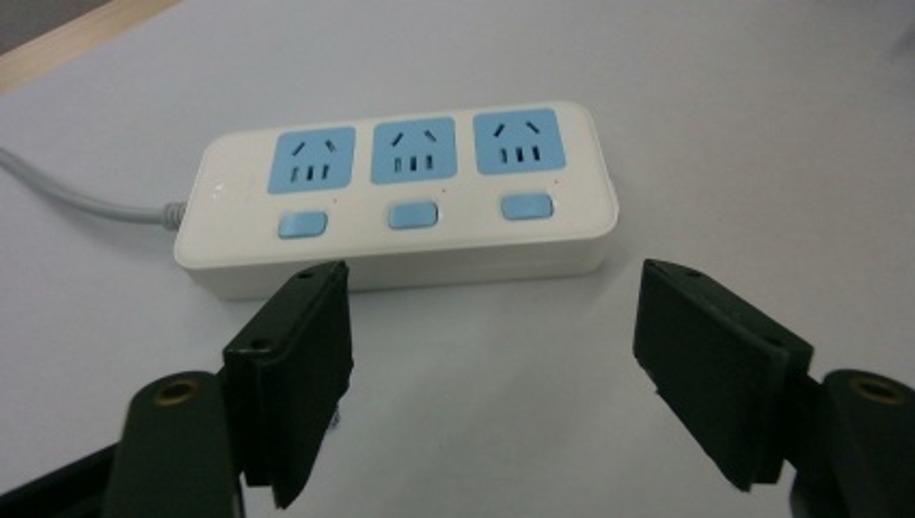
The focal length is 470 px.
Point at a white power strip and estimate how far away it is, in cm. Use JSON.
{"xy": [449, 197], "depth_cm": 17.7}
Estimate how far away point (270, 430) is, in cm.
6.9
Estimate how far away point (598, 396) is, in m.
0.166
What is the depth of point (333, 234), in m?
0.174
